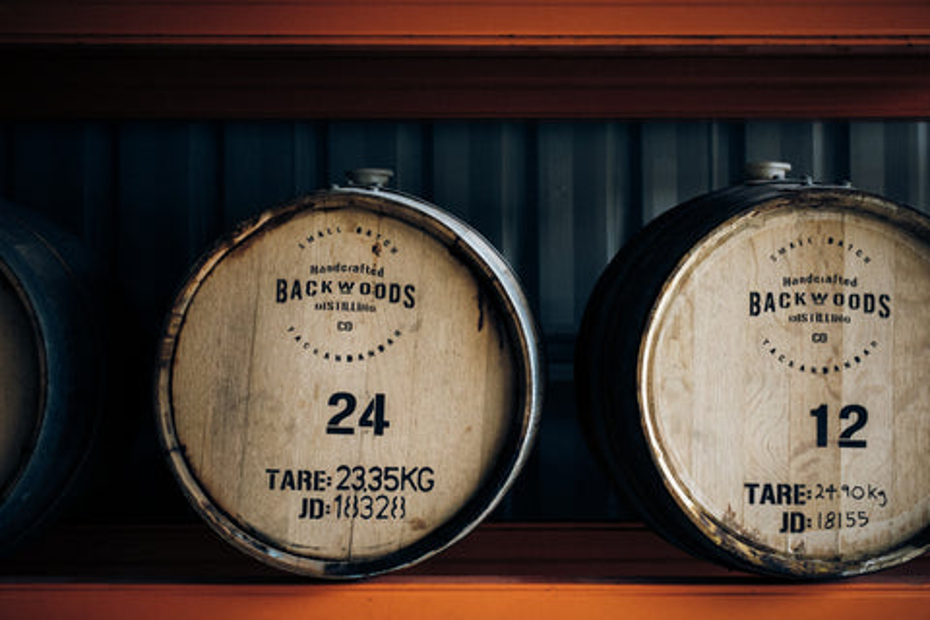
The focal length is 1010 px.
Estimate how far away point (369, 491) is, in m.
1.137
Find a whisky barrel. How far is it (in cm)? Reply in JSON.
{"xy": [349, 382], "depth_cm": 114.2}
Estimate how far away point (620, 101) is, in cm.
147.9
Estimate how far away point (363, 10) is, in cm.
113.7
